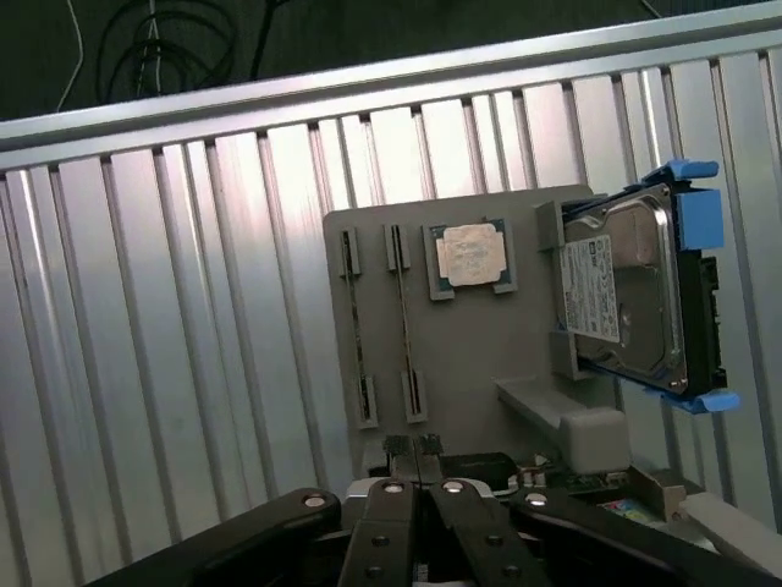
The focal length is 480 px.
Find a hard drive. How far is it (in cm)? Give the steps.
Position in the image: (639, 330)
Edges: (629, 194), (646, 384)
Apparent span = sqrt((646 - 629)^2 + (384 - 194)^2) = 191 px
True span: about 10.1 cm
Depth = focal length * true span / apparent span = 480 * 10.1 / 191 = 25.4 cm
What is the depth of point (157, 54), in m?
1.187
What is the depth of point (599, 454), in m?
0.231
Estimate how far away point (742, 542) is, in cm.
26.9
